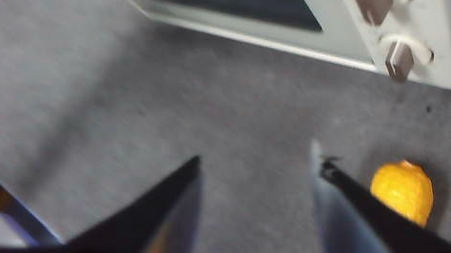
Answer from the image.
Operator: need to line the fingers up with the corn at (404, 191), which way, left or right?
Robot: Right
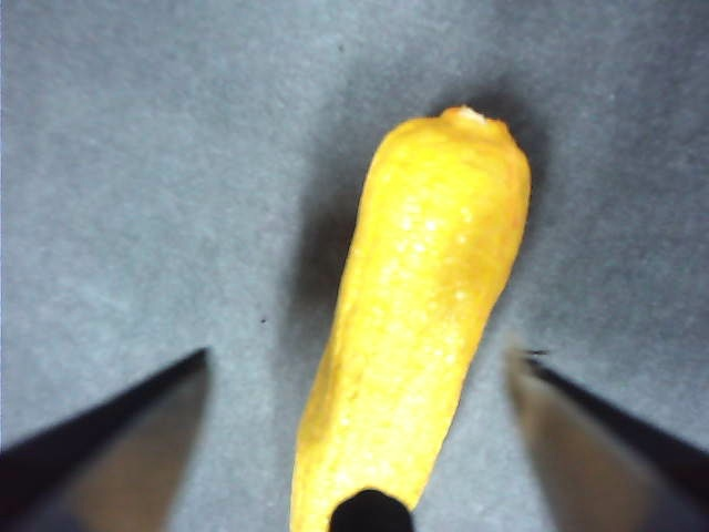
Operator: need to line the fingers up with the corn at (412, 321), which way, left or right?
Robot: Right
